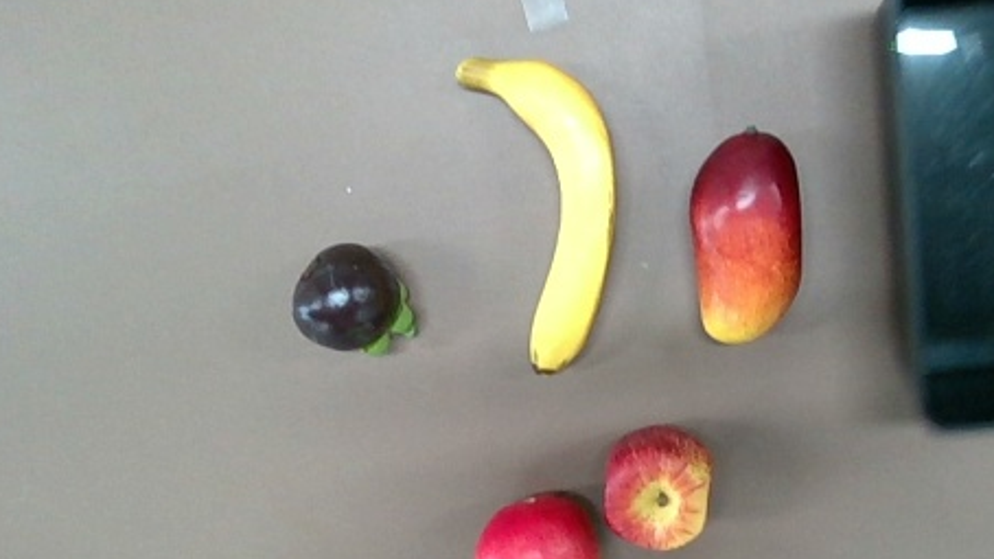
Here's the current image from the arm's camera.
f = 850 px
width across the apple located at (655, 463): 6 centimetres
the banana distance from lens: 48 centimetres
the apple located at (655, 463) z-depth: 49 centimetres
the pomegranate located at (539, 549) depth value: 49 centimetres
